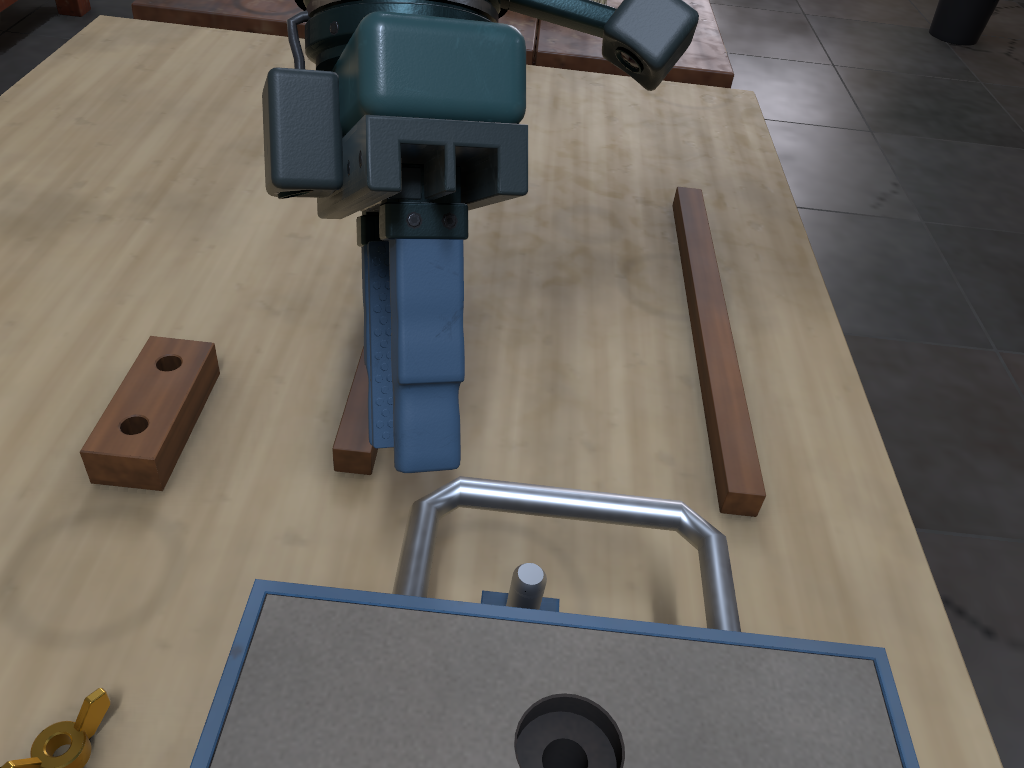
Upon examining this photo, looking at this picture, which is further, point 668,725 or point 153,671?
point 153,671

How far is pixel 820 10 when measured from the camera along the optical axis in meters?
3.69

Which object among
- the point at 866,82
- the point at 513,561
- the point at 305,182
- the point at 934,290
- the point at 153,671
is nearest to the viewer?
the point at 305,182

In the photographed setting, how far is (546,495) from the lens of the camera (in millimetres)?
328

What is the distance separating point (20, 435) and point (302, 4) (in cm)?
29.0

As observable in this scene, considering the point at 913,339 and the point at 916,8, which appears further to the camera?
the point at 916,8

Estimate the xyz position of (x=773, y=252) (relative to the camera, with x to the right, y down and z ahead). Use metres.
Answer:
(0.199, -0.100, 0.649)

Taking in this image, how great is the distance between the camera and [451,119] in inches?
9.28

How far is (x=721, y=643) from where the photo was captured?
0.917ft

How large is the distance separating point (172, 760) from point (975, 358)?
1986mm

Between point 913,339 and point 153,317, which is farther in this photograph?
point 913,339

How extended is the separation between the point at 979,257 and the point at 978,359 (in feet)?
1.56

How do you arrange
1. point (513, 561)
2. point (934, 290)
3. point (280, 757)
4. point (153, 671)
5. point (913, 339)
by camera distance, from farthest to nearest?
point (934, 290) > point (913, 339) > point (513, 561) > point (153, 671) > point (280, 757)

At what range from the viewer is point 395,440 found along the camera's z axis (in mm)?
270

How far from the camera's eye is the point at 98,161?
25.86 inches

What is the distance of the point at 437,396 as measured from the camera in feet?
0.88

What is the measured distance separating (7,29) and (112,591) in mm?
3051

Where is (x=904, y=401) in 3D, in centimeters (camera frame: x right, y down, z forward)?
(82.1, 3.7, 178.4)

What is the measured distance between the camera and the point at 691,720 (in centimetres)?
25.8

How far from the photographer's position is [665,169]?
73.4 centimetres

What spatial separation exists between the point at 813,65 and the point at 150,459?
3307 mm

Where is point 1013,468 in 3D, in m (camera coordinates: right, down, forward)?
(0.978, 0.165, 1.663)

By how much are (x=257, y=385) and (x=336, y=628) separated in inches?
9.83
